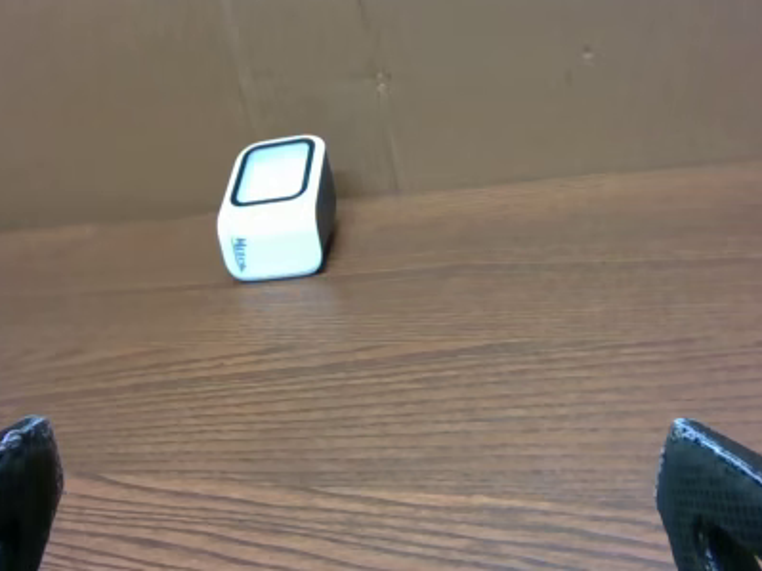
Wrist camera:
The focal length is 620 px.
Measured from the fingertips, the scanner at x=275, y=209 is 438 mm away.
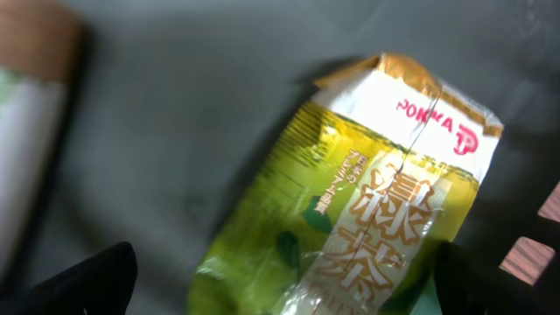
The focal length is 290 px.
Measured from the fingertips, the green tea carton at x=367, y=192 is 37 mm away.
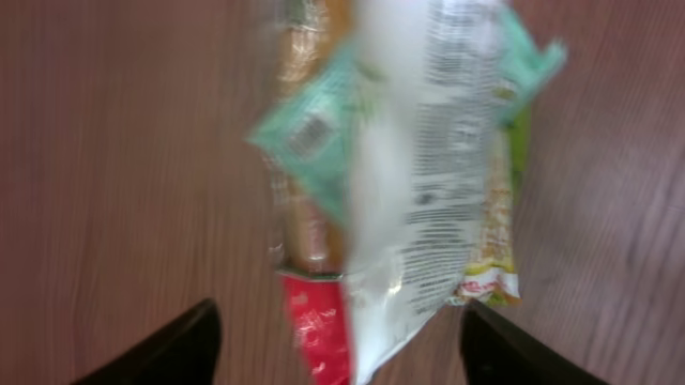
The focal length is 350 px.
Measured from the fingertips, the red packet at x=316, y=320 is 105 mm away.
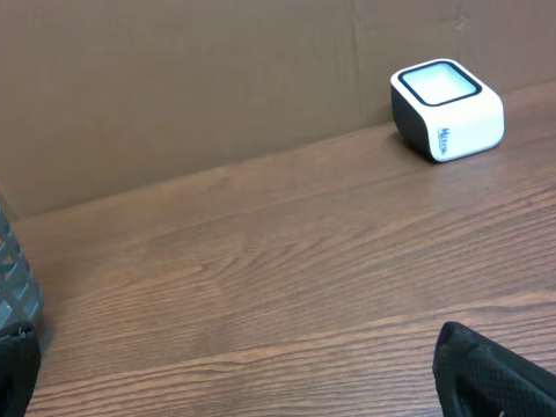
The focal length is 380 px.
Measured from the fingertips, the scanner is 446 mm away.
